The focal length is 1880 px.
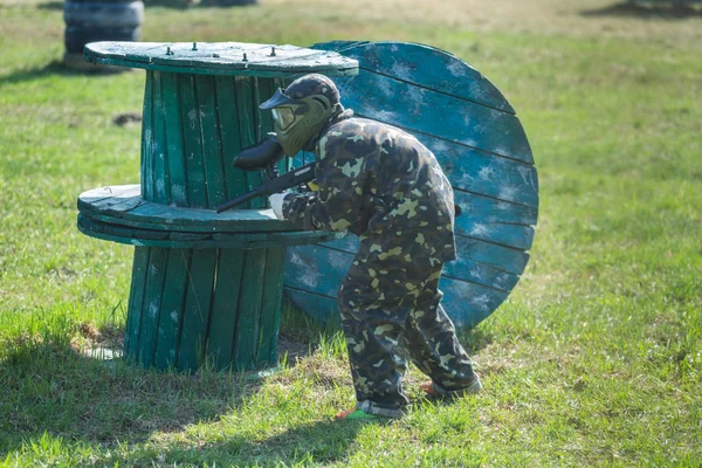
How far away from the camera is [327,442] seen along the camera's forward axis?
9094mm

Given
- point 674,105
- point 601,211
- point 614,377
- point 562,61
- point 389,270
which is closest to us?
point 389,270

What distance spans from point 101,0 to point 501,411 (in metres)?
19.9

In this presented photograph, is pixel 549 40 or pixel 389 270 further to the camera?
pixel 549 40

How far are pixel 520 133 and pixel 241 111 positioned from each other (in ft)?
10.5

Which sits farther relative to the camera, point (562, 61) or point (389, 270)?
point (562, 61)

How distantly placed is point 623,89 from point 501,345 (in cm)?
2159

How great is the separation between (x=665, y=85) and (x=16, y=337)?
80.8 ft

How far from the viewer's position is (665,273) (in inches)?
606

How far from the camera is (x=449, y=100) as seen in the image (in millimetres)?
12391

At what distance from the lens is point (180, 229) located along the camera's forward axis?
9.35 m

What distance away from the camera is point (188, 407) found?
976cm

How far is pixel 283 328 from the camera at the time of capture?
1220 cm

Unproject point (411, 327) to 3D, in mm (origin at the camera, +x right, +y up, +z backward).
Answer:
(321, -496, -10023)

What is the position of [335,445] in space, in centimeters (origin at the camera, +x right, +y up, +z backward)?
(-8, -101, -900)

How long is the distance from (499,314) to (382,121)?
1.85 m

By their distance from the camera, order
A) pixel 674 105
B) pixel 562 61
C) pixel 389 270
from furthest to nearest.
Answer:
pixel 562 61 → pixel 674 105 → pixel 389 270

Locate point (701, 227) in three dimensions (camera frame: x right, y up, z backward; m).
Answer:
(3.38, 0.06, -18.12)

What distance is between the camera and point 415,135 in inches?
486

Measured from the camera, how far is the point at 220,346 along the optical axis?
10.4 meters

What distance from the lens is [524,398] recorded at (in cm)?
1052

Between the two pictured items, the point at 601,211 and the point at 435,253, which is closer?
the point at 435,253

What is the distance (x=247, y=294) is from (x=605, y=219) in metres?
9.28
